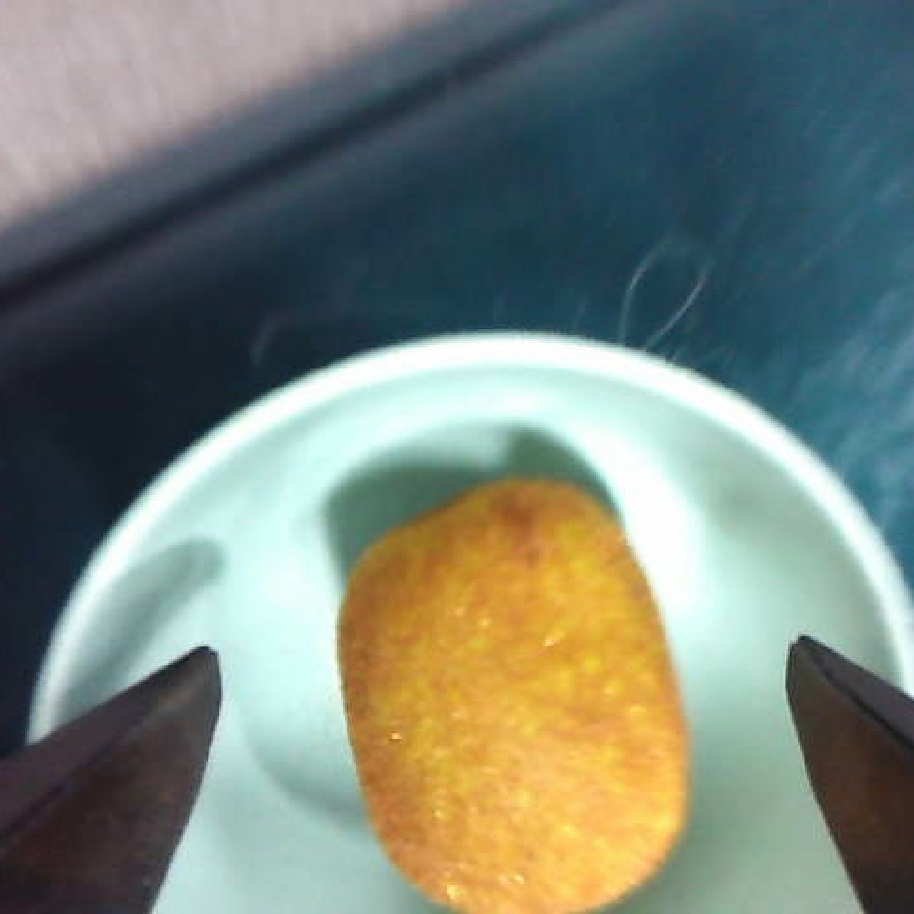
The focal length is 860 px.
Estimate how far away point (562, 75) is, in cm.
17.0
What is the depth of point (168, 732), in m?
0.106
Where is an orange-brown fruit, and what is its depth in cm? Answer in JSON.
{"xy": [516, 715], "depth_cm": 13.0}
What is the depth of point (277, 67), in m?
0.166
